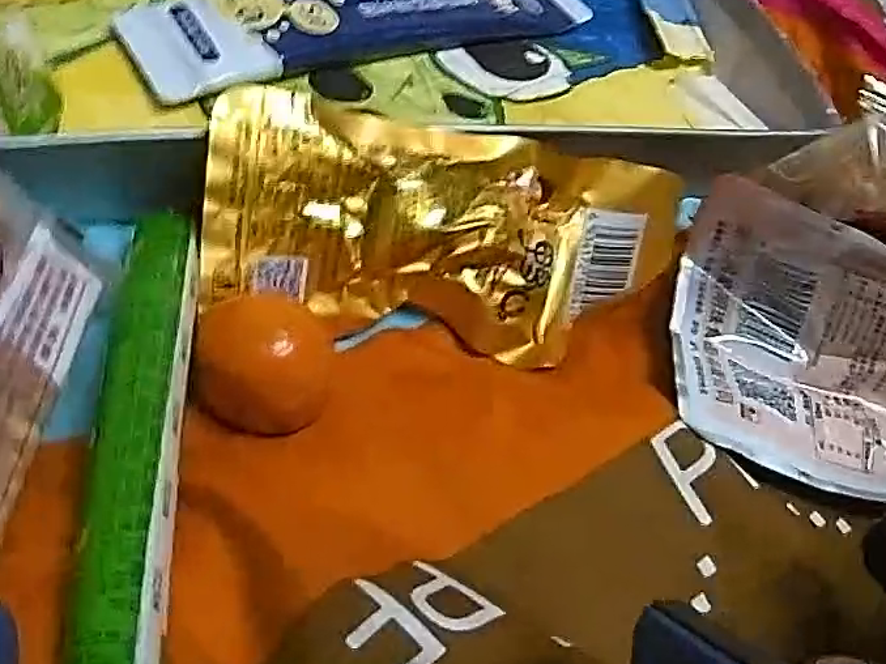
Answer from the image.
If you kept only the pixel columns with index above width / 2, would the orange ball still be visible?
no
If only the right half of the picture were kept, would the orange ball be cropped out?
yes
